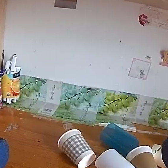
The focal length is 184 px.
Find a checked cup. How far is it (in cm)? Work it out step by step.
Pixel: (76, 148)
Edge pixels: (63, 133), (91, 163)
Span in pixels = √((91 − 63)² + (163 − 133)²) = 41 px
Real span ≈ 10.2 cm
Distance from the camera = focal length × real span ÷ span in pixels = 184 × 10.2 ÷ 41 = 45.8 cm
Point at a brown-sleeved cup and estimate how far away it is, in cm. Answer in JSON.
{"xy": [143, 164], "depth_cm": 38.3}
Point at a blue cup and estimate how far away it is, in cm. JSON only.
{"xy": [119, 139], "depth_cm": 49.0}
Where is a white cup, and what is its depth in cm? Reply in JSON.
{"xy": [116, 167], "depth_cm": 37.5}
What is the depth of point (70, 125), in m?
0.587
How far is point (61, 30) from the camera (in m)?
0.650
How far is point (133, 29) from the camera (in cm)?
61.2
